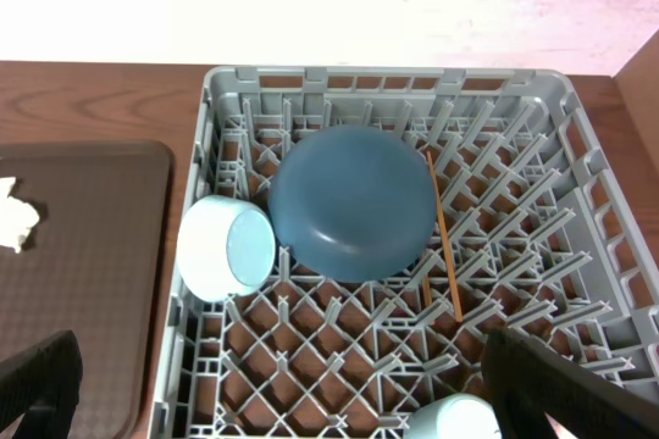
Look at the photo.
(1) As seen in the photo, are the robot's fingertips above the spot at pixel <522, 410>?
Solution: yes
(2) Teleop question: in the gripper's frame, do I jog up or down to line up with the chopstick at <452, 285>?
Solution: down
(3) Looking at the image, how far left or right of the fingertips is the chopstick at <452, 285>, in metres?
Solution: right by 0.198 m
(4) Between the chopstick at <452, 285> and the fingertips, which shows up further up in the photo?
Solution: the chopstick at <452, 285>
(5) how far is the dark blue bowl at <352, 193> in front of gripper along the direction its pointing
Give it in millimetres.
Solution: roughly 334 mm
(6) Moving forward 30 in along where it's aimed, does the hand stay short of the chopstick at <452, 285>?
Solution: no
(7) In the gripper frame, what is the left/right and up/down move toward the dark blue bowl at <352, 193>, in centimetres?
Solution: right by 7.4 cm, down by 8.4 cm
